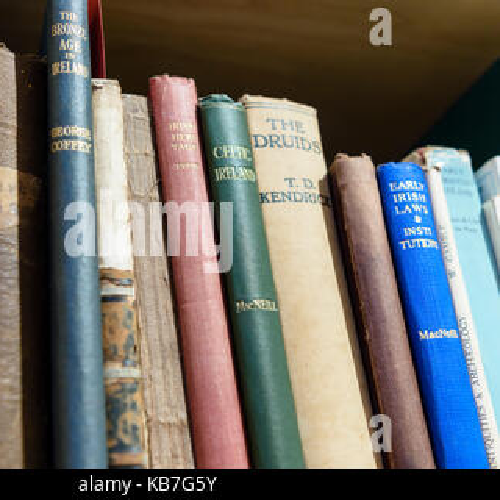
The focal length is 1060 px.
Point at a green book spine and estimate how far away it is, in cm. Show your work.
Location: (250, 289)
Edges: (219, 96), (278, 467)
Size in pixels = sqrt((278 - 219)^2 + (467 - 96)^2) = 376 px
Real size ≈ 19.3 cm
Depth = focal length * real size / size in pixels = 1060 * 19.3 / 376 = 54.4 cm
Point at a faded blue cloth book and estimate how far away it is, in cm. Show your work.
Location: (430, 319)
Edges: (396, 163), (464, 466)
Size in pixels = sqrt((464 - 396)^2 + (466 - 163)^2) = 311 px
Real size ≈ 16.8 cm
Depth = focal length * real size / size in pixels = 1060 * 16.8 / 311 = 57.3 cm
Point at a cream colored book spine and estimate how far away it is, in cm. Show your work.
Location: (117, 280)
Edges: (105, 80), (127, 464)
Size in pixels = sqrt((127 - 105)^2 + (464 - 80)^2) = 385 px
Real size ≈ 18.9 cm
Depth = focal length * real size / size in pixels = 1060 * 18.9 / 385 = 52.0 cm
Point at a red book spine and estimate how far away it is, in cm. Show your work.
Location: (197, 280)
Edges: (169, 77), (222, 467)
Size in pixels = sqrt((222 - 169)^2 + (467 - 77)^2) = 394 px
Real size ≈ 20.1 cm
Depth = focal length * real size / size in pixels = 1060 * 20.1 / 394 = 54.1 cm
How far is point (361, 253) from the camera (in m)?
0.581
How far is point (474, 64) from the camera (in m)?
0.759
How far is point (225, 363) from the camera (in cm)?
53.3
